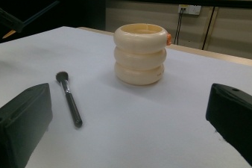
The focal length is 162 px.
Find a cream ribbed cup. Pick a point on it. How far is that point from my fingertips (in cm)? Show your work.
Where the fingertips would meet: pixel (126, 90), depth ≈ 11.2 cm
Cream ribbed cup: pixel (140, 54), depth ≈ 27.8 cm
Ahead = object depth − fingertip depth = 27.8 − 11.2 = 16.6 cm
Right of the fingertips ≈ 3.7 cm
Down from the fingertips ≈ -5.0 cm
Total distance = √(ahead² + right² + down²) = √(16.6² + 3.7² + (-5.0)²) = 17.7 cm
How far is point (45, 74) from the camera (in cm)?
35.8
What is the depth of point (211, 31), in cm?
134.1
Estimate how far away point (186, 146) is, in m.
0.197
